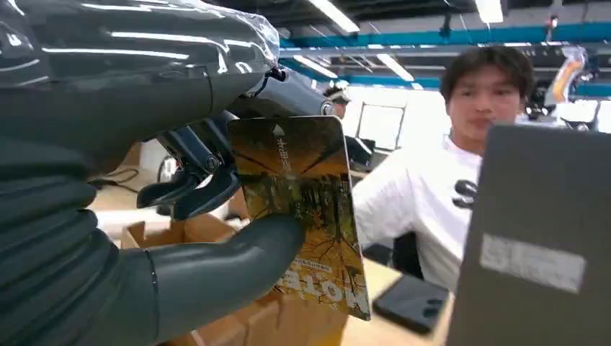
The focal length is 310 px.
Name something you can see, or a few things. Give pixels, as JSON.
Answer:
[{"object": "card", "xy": [302, 208]}]

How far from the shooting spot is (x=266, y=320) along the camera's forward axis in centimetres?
19.1

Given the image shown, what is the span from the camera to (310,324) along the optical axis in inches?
8.89
